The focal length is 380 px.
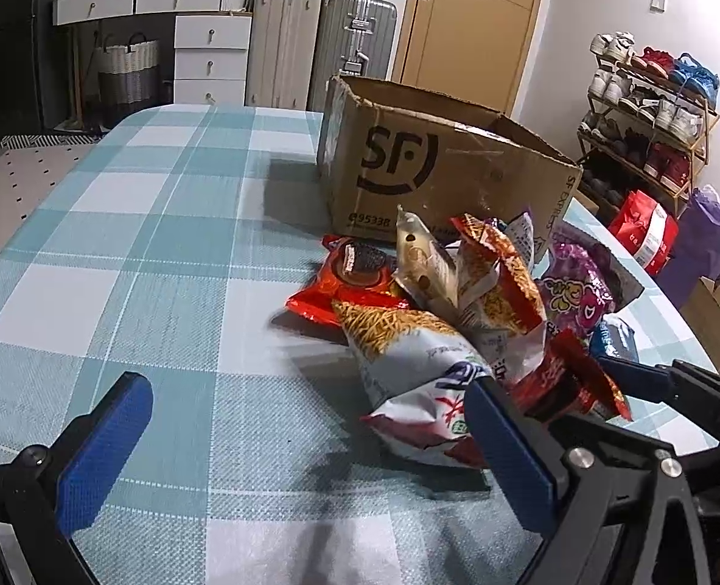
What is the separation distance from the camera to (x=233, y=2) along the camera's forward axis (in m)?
1.393

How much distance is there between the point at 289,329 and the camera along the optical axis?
0.257 m

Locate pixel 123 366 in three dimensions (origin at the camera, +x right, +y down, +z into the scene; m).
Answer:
(-0.145, 0.049, 0.197)

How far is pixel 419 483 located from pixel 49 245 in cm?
35.3

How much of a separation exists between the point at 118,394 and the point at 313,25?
205.0 centimetres

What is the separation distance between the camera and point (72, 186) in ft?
1.061

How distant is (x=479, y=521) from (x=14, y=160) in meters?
2.324

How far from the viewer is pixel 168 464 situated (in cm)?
16.4

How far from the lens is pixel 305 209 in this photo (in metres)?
0.381

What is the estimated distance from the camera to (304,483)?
0.588 feet

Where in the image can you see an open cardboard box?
(439, 172)

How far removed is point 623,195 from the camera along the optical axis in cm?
171.1

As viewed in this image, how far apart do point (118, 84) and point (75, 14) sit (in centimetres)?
50.5

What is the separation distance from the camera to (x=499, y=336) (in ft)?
0.690

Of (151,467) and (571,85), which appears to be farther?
(571,85)

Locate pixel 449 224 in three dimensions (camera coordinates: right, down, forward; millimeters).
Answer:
(87, -63, 348)

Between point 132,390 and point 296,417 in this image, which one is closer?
point 132,390

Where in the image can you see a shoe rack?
(648, 128)
